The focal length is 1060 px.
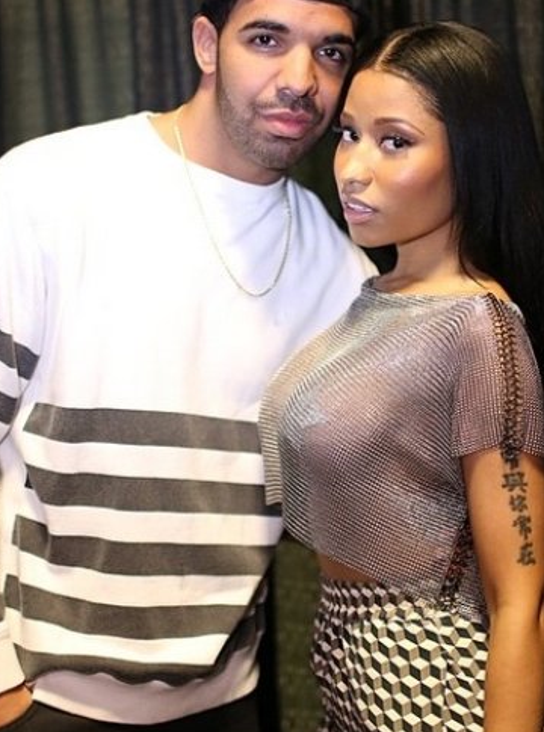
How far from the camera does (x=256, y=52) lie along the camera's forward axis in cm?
144

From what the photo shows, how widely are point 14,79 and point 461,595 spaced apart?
1.14 meters

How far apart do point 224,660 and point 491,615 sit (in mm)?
483

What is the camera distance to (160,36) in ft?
5.86

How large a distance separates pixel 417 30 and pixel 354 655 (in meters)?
0.75

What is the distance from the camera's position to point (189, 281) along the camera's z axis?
1444 millimetres

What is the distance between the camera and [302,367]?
139cm

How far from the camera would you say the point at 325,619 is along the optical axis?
1324 mm

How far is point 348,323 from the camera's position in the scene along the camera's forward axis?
1.40m

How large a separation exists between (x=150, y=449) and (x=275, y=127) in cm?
46

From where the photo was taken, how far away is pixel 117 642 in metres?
1.41

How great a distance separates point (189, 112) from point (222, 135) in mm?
72

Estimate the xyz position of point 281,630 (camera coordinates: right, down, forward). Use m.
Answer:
(0.02, 0.46, 1.86)

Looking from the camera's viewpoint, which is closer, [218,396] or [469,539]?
[469,539]

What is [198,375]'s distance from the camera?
144 cm

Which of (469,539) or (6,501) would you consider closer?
(469,539)

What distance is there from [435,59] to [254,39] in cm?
31

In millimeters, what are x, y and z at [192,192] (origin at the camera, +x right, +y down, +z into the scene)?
(-110, -242, 1483)

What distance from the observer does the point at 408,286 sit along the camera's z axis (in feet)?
4.38

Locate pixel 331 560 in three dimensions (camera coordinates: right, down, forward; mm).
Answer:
(74, 242, 1320)

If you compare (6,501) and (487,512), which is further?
(6,501)
